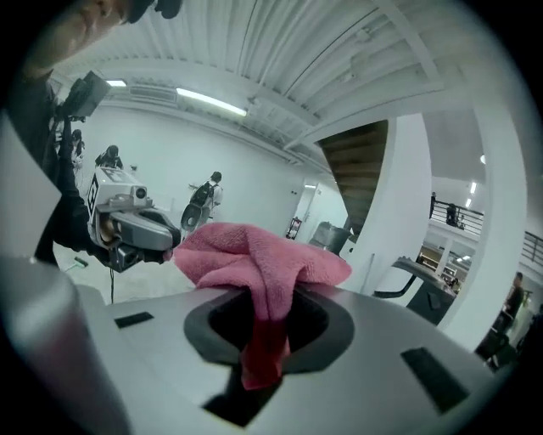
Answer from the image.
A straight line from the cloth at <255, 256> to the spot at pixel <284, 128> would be 2.95 meters long.
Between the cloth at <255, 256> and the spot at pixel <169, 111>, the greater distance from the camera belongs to the spot at pixel <169, 111>.
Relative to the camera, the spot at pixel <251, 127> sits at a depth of 2.79 meters.
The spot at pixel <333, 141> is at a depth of 1.90 meters.
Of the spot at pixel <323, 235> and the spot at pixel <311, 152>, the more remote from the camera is the spot at pixel <311, 152>.
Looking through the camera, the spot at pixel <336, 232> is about 2.23 meters away.
